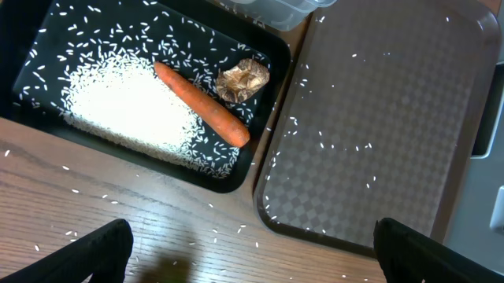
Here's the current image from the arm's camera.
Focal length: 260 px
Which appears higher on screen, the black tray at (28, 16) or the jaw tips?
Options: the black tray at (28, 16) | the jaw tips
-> the black tray at (28, 16)
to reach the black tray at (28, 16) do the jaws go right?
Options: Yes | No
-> No
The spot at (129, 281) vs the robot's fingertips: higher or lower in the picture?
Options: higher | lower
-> lower
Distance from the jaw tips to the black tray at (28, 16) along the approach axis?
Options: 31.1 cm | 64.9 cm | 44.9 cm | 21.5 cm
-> 21.5 cm
